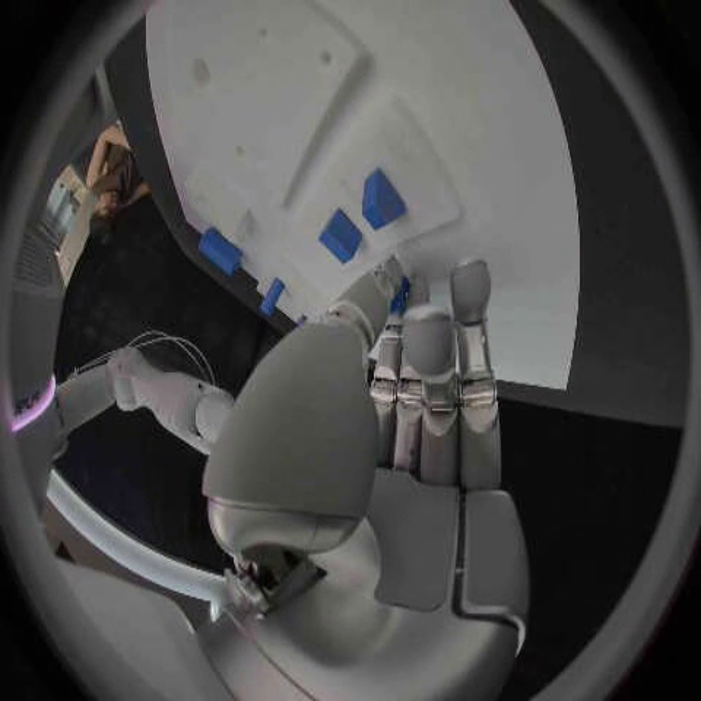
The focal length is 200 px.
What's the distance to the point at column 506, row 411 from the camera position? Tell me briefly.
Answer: Looking through the camera, the point at column 506, row 411 is about 46.0cm away.
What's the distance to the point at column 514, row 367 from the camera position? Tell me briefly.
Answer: Looking through the camera, the point at column 514, row 367 is about 14.3cm away.
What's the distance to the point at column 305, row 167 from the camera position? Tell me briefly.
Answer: Looking through the camera, the point at column 305, row 167 is about 9.4cm away.
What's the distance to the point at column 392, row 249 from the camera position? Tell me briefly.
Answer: Looking through the camera, the point at column 392, row 249 is about 12.0cm away.
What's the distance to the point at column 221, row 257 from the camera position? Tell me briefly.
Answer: Looking through the camera, the point at column 221, row 257 is about 22.6cm away.
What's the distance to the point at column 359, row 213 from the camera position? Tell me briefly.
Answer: Looking through the camera, the point at column 359, row 213 is about 9.9cm away.
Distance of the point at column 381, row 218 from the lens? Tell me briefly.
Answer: Measured from the camera, the point at column 381, row 218 is 7.6cm away.
